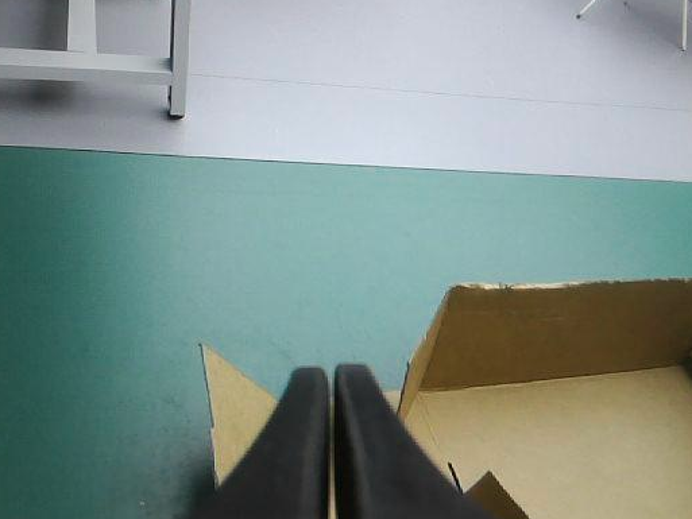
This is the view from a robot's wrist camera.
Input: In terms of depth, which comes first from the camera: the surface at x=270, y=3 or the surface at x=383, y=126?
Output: the surface at x=383, y=126
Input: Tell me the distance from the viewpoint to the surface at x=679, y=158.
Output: about 2.59 meters
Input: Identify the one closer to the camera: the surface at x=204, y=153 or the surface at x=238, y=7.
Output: the surface at x=204, y=153
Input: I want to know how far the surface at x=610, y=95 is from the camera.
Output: about 2.89 meters
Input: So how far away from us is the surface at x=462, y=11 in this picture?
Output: about 3.27 meters
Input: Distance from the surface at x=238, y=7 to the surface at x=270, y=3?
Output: about 0.16 meters
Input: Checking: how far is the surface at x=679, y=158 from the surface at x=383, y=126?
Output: about 1.17 meters
